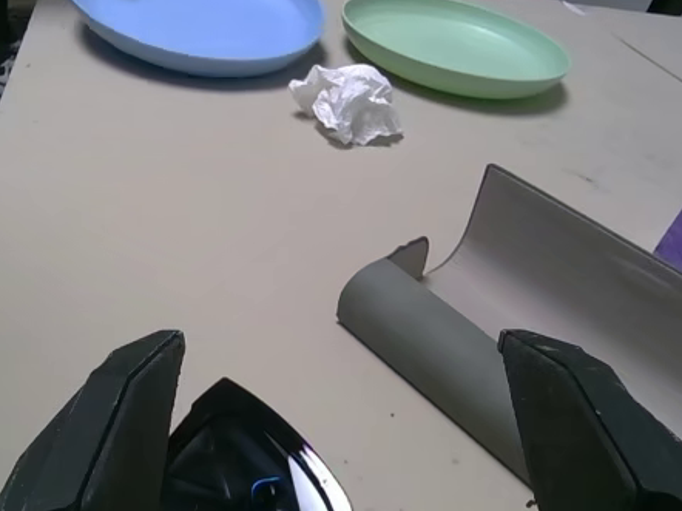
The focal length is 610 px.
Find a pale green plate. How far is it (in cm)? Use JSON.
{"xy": [457, 47], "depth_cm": 52.2}
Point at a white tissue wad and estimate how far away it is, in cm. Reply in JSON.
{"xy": [351, 99], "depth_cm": 35.5}
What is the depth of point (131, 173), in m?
0.306
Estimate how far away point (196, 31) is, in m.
0.465
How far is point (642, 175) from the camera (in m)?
0.407
